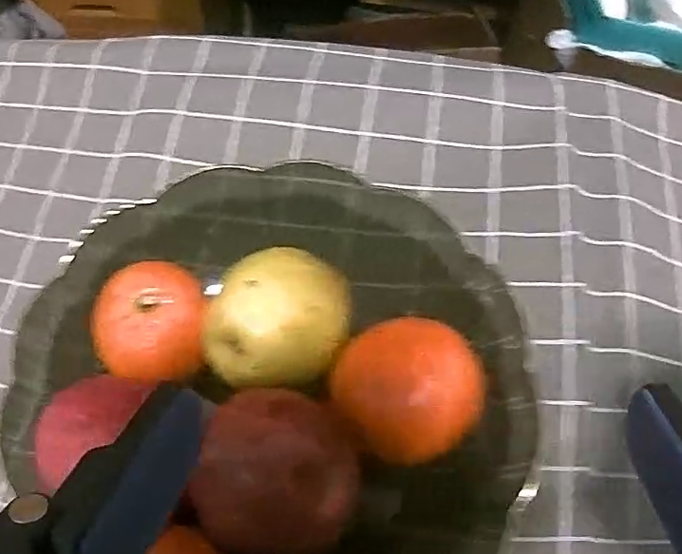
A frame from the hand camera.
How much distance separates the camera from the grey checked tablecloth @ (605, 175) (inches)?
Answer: 12.6 in
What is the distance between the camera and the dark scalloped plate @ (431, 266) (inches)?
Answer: 11.0 in
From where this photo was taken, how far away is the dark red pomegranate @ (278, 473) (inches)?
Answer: 7.8 in
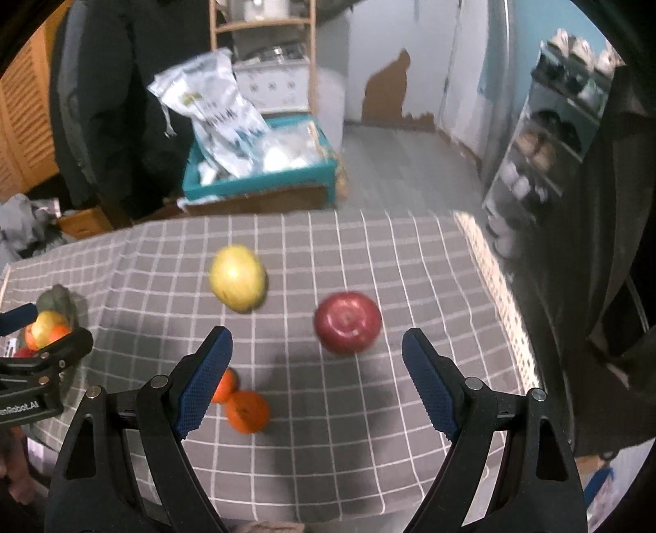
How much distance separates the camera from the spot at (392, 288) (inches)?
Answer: 13.1 in
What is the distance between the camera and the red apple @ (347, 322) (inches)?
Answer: 9.7 in
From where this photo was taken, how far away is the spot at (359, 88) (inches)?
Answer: 50.7 in
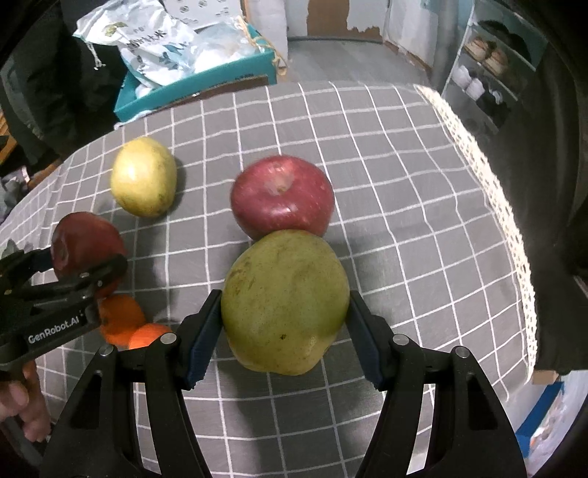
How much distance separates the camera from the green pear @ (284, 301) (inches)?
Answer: 3.5 in
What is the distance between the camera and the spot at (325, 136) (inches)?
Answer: 8.8 in
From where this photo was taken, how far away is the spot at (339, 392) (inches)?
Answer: 5.3 in
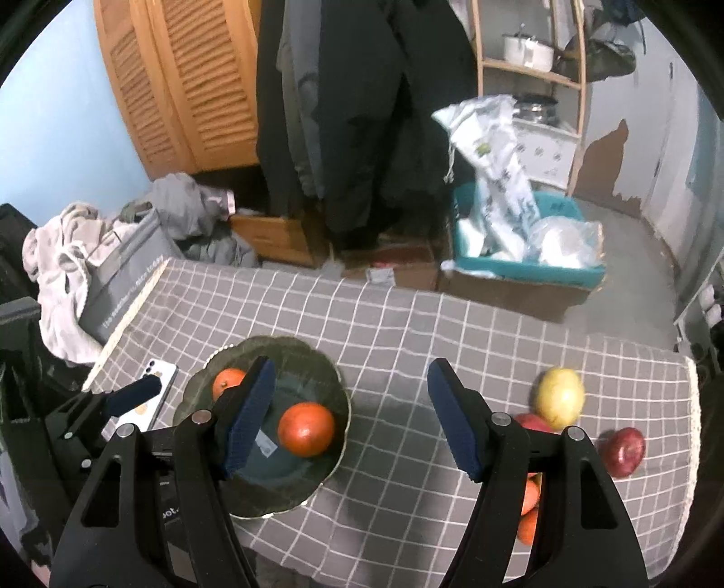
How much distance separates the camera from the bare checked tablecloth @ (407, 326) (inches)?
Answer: 14.6 in
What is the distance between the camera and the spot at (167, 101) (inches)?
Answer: 23.5 in
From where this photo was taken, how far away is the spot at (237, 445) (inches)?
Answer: 2.7 in
